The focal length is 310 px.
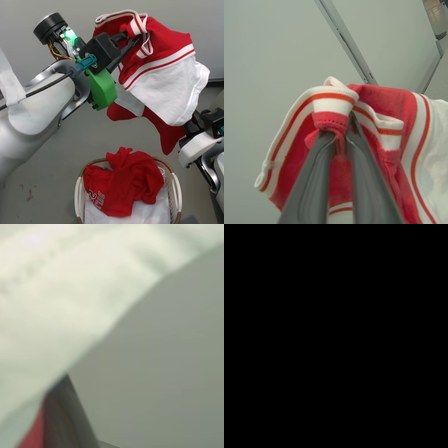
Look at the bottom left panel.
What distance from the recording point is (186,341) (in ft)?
2.004

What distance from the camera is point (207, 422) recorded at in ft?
2.230

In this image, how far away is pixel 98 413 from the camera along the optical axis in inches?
27.48

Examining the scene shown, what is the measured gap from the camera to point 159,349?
62.1cm

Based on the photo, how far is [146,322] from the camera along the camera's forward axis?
1.974 ft

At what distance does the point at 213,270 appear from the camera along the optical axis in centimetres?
55.2

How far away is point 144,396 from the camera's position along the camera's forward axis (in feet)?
2.199

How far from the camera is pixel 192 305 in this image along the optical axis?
58.1 cm

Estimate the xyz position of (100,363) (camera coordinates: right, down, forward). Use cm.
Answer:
(-2.5, 5.4, 64.8)

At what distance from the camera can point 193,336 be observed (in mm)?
605

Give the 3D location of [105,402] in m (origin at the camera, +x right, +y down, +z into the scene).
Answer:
(-0.015, 0.139, 0.688)
